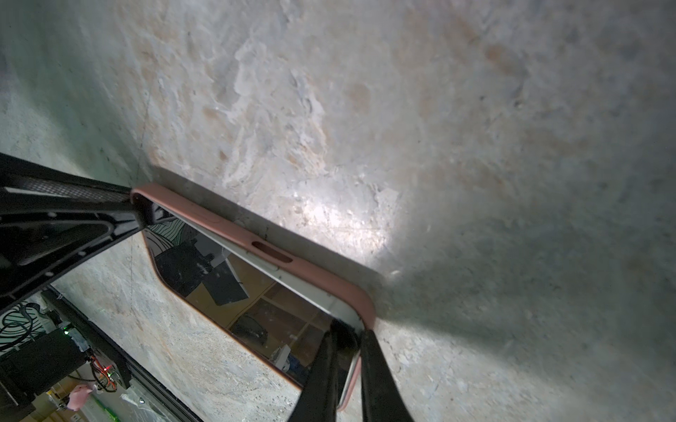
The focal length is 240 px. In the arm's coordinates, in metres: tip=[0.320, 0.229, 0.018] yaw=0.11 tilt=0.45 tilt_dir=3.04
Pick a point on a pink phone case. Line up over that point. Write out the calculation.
Pink phone case: at (321, 278)
Spot straight below the gripper: (347, 338)
Gap right in the image ~ -0.015 m
Gap up in the image ~ 0.018 m
Image right, in the arm's axes = (cos(yaw), sin(yaw)) = (cos(0.11), sin(0.11)) = (0.994, 0.110)
Image up, in the arm's axes = (-sin(yaw), cos(yaw)) = (-0.110, 0.994)
Move = gap right * image right + gap up * image up = -0.015 * (0.994, 0.110) + 0.018 * (-0.110, 0.994) = (-0.017, 0.016) m
Target = tip + move = (0.320, 0.229) + (-0.017, 0.016) = (0.303, 0.245) m
Distance to move = sqrt((-0.017)**2 + 0.016**2) = 0.023 m
Lined up already (within 0.02 m)? 0.023 >= 0.02, so no
